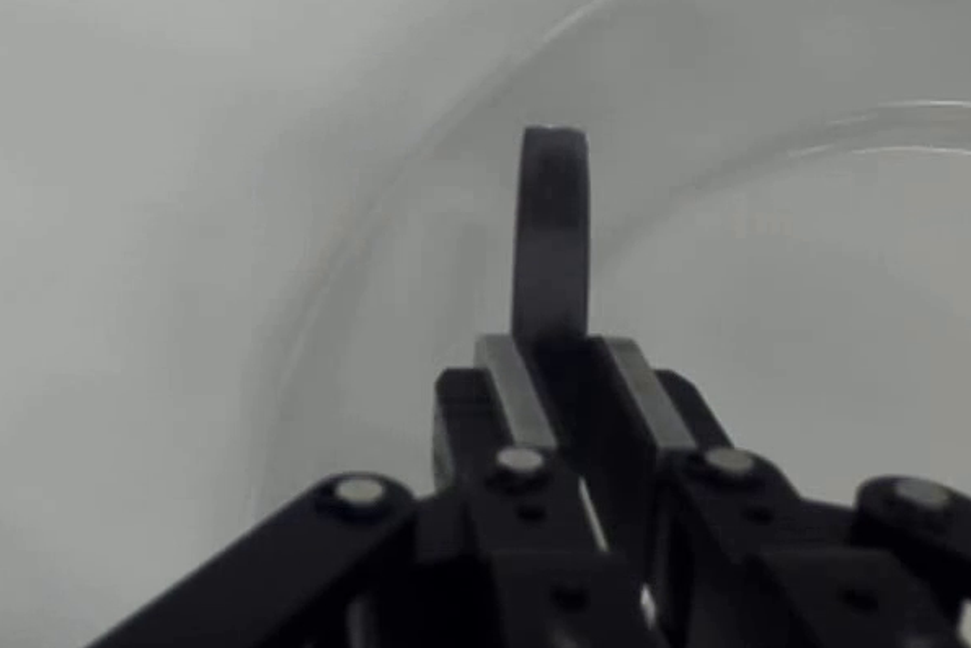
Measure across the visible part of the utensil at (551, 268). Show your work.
True size: about 3.3 cm
Opposite edges: (549, 344), (555, 128)
Size in pixels = sqrt((555 - 549)^2 + (344 - 128)^2) = 216 px
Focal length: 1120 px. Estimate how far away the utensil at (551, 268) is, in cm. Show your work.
Distance from the camera = focal length * true size / size in pixels = 1120 * 3.3 / 216 = 17.1 cm
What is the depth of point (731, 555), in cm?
10.8
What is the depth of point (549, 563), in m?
0.10
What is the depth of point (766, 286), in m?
0.22
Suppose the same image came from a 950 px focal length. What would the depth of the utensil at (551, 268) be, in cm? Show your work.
Distance from the camera = focal length * true size / size in pixels = 950 * 3.3 / 216 = 14.5 cm
